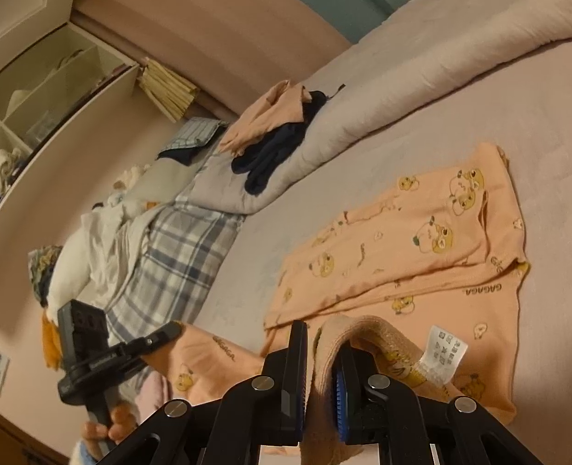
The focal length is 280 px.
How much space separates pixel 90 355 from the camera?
0.248 meters

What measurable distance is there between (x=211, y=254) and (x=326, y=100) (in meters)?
0.560

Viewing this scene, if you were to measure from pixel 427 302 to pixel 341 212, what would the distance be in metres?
0.253

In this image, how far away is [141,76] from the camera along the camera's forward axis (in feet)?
4.328

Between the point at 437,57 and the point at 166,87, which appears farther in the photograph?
the point at 166,87

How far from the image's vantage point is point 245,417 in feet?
0.200

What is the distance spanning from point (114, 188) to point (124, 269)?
65.9 centimetres

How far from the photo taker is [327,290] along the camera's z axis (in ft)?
1.060

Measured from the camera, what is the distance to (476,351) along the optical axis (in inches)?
5.65

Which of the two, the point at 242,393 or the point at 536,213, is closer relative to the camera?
the point at 242,393

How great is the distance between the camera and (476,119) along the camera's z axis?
280 mm

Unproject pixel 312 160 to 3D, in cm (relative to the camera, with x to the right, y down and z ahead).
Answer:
(6.0, -16.8, 64.7)

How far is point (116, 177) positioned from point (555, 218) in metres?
1.631

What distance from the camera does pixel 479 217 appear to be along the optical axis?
0.633ft

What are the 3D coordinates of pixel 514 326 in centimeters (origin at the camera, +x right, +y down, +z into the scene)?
(14.5, 5.8, 13.0)

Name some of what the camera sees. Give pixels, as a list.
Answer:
- white care label [447,352]

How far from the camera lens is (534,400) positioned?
9.1 cm

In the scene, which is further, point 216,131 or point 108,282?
point 216,131
